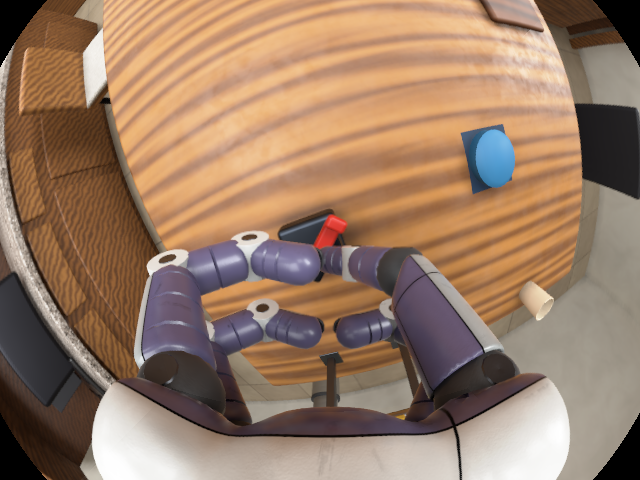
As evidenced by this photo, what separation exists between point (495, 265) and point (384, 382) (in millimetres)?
1966

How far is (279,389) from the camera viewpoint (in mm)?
1869

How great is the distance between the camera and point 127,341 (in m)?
0.780

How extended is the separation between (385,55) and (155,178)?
43.9cm

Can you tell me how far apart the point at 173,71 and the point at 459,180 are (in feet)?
1.723

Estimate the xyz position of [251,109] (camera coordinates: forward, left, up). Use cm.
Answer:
(27.4, 10.1, 19.3)

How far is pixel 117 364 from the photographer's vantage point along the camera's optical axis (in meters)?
0.641

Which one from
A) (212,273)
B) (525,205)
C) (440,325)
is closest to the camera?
(440,325)

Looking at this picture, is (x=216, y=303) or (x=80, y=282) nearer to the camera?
(x=216, y=303)

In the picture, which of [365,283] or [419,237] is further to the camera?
[419,237]

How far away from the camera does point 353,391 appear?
6.045ft

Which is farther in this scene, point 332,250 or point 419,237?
point 419,237

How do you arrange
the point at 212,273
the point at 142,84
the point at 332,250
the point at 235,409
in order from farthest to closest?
the point at 142,84
the point at 332,250
the point at 212,273
the point at 235,409

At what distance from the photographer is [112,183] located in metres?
0.921

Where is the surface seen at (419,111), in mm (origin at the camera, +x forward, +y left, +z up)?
(266, -149, 193)

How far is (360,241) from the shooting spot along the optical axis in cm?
35.2

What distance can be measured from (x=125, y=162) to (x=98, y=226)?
520mm

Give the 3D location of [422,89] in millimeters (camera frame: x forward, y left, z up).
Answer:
(251, -155, 227)

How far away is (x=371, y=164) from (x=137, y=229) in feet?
4.908

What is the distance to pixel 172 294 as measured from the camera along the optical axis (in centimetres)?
7.5

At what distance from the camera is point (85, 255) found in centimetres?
66.6

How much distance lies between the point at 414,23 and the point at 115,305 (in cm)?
155.0

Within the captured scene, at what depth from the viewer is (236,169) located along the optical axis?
12.23 inches
